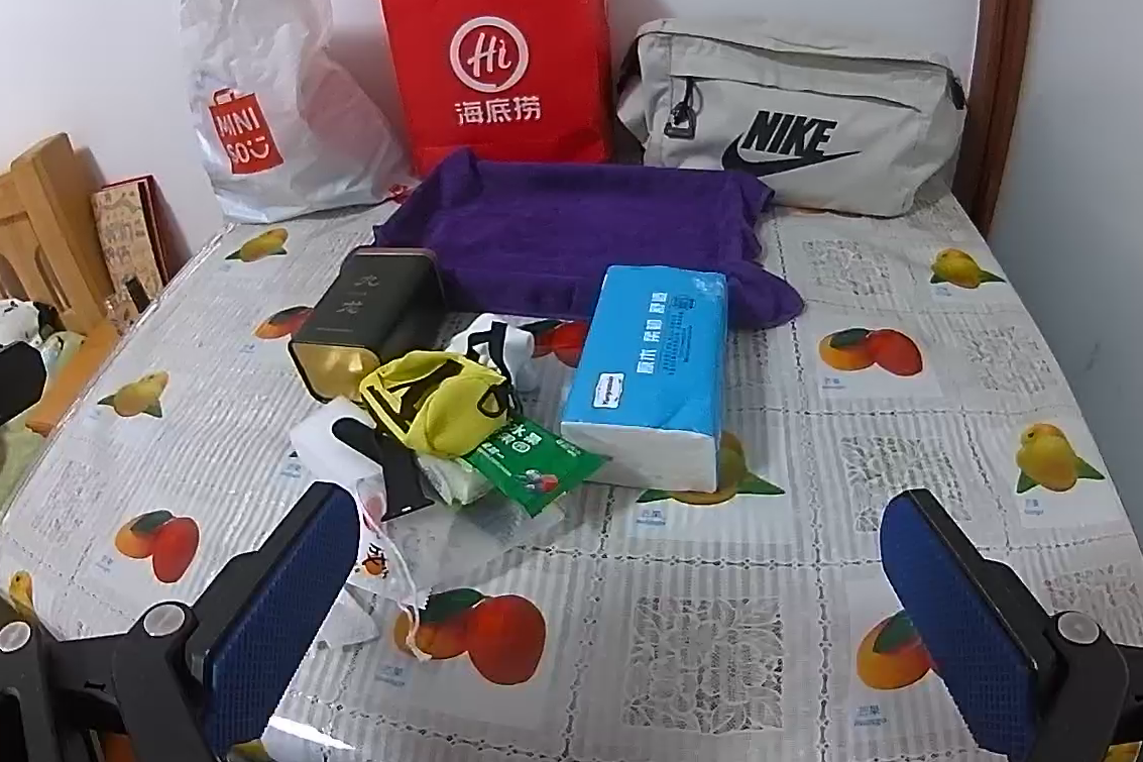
[request] From one position equally far from both, which of the blue tissue pack or the green packet @ (531, 465) would only fit entirely in the frame at a wider zoom? Format: JSON
[reply] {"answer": "the blue tissue pack"}
[request] When resizing the outline of the green packet @ (531, 465) to match the blue tissue pack, would a scale factor below 1 be an error? Format: JSON
[reply] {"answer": "yes"}
[request] In a mirror-image copy of the picture, is the blue tissue pack farther right than the yellow cloth pouch? Format: JSON
[reply] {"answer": "no"}
[request] If a finger tracing straight across the picture must touch the yellow cloth pouch before the blue tissue pack, does it start from the left or right? Format: JSON
[reply] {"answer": "left"}
